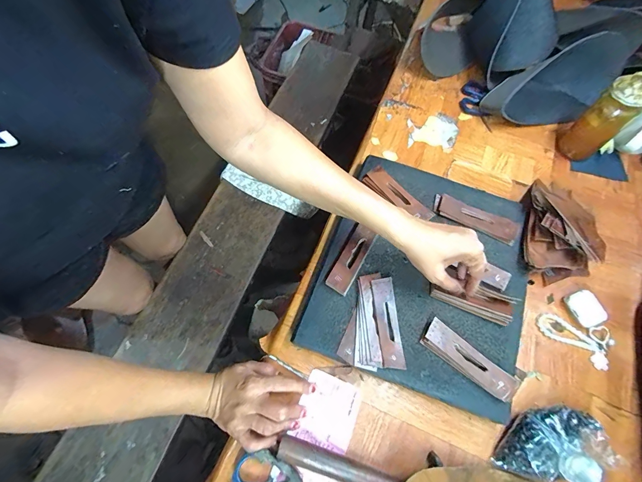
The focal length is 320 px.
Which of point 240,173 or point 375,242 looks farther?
point 240,173

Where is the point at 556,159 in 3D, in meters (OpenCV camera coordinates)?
(0.452, -0.157, 0.609)

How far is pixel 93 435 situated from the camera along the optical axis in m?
0.63

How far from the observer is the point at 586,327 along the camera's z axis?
47.2 cm

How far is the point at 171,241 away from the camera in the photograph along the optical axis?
0.74 meters

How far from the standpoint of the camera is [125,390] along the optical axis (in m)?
0.34

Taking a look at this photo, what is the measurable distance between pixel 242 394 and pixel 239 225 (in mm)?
499

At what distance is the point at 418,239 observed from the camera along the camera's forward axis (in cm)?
37.9

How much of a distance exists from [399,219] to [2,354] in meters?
0.39

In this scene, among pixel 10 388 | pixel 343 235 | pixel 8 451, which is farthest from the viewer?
pixel 8 451

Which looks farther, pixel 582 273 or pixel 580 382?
pixel 582 273

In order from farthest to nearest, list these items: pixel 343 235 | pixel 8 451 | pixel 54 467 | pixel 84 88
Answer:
pixel 8 451, pixel 54 467, pixel 343 235, pixel 84 88

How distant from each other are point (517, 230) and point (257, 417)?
18.22 inches

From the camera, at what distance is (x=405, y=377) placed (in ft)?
1.35

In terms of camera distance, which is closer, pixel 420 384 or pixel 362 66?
pixel 420 384

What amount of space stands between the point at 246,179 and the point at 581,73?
0.77 m

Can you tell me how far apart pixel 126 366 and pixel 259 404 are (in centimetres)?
15.6

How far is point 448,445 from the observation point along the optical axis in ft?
1.34

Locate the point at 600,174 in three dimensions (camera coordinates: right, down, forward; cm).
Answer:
(52.2, -12.5, 59.3)

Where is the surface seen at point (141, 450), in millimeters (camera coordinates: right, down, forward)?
(-343, 401, 607)

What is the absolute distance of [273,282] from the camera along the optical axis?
1243mm

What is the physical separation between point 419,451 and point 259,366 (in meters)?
0.23

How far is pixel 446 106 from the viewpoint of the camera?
652mm
